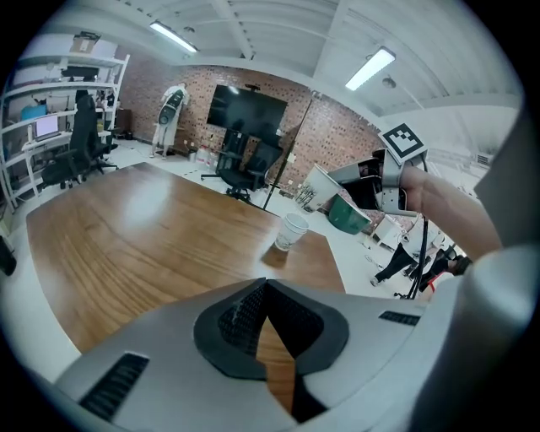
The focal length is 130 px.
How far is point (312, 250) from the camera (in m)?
0.434
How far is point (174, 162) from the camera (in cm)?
233.2
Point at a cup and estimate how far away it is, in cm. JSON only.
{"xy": [295, 225], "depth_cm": 33.1}
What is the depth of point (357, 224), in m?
2.510
